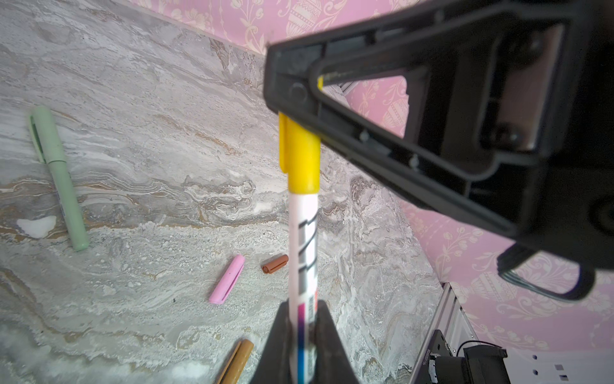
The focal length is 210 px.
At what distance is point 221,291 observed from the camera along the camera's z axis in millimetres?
244

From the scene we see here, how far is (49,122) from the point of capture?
0.685ft

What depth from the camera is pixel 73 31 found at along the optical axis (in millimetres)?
268

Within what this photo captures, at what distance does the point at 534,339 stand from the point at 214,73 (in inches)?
38.71

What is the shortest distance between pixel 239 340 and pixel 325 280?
6.33 inches

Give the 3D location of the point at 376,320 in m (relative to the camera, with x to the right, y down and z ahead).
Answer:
(0.133, 0.230, 0.400)

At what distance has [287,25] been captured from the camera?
1.696ft

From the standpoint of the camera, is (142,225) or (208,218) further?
(208,218)

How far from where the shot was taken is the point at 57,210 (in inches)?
7.65

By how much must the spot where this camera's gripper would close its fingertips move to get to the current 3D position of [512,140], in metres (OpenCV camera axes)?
(0.057, -0.063, -0.036)

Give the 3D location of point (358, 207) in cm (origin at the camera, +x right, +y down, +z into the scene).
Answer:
(13.1, 4.3, 52.4)

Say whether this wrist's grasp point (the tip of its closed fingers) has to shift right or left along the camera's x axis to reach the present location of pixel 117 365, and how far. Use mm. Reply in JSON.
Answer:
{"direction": "left", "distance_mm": 155}

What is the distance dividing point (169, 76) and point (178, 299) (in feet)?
0.978

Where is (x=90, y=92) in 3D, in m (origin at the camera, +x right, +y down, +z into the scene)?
(-0.249, -0.105, 0.251)

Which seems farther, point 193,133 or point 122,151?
point 193,133

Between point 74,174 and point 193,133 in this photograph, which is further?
point 193,133

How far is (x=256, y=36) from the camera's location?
0.510 metres

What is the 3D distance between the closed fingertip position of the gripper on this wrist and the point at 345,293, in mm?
319

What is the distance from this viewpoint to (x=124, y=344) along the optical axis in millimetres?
187

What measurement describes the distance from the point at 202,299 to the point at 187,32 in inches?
16.79

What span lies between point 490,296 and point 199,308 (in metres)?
0.776

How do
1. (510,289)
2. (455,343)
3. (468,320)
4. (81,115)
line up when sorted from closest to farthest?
(81,115) < (455,343) < (510,289) < (468,320)

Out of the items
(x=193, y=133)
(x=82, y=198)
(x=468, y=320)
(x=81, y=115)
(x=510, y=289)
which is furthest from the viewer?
(x=468, y=320)

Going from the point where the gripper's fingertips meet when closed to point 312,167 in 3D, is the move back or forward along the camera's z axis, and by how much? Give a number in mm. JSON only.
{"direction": "back", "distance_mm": 21}

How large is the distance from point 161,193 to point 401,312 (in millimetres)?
492

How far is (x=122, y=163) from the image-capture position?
9.50 inches

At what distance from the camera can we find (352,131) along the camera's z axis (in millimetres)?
66
